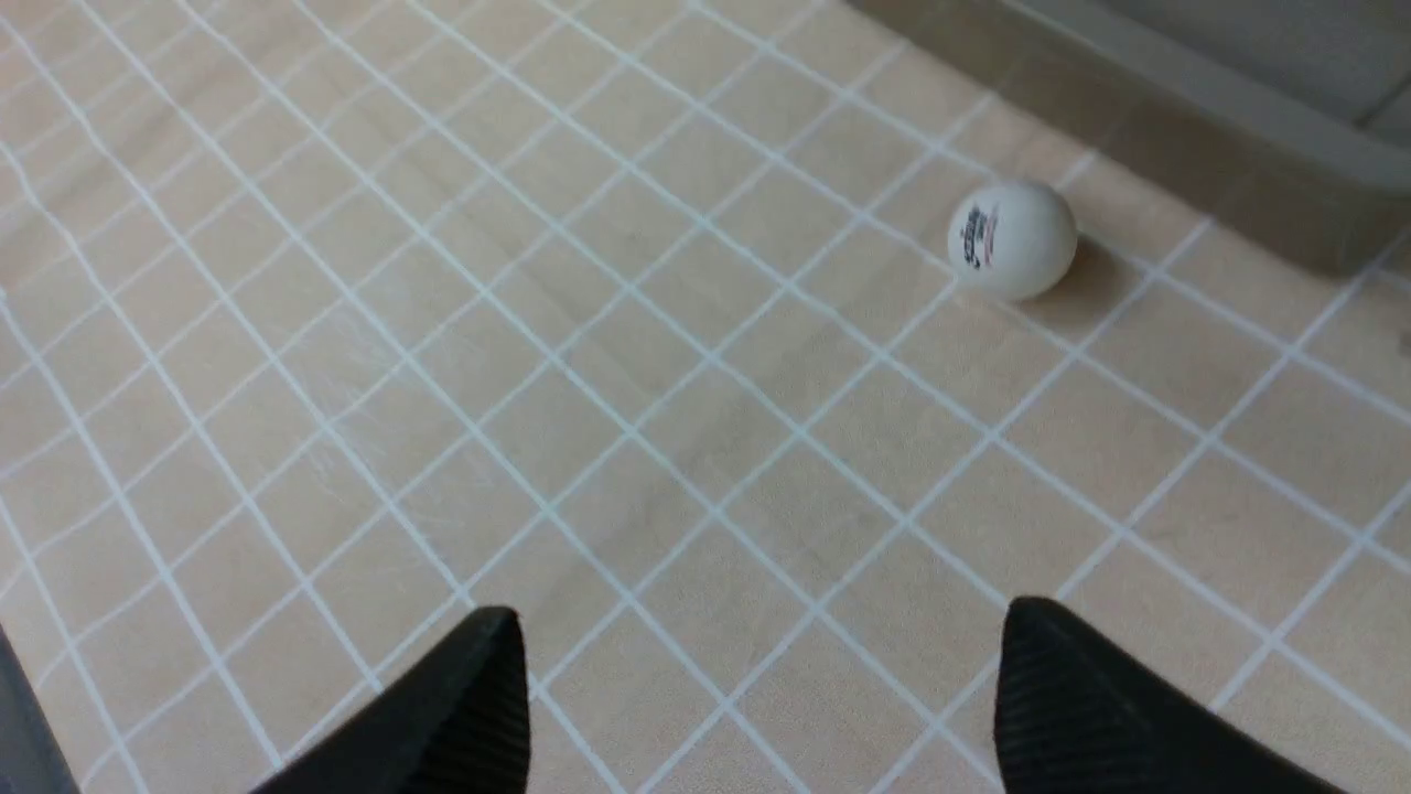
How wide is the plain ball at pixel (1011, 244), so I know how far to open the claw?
About 3.9 cm.

